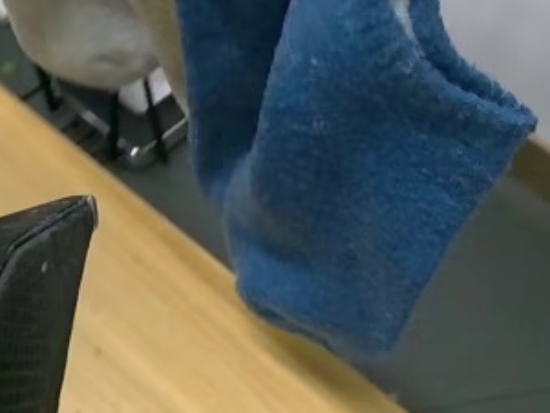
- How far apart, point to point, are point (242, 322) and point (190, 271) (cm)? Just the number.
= 3.4
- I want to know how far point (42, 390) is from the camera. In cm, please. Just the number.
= 8.5
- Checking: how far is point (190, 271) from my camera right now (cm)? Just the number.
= 32.2
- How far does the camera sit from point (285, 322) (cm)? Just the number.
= 29.9
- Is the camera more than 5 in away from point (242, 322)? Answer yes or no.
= Yes.
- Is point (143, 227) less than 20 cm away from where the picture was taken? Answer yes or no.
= No.
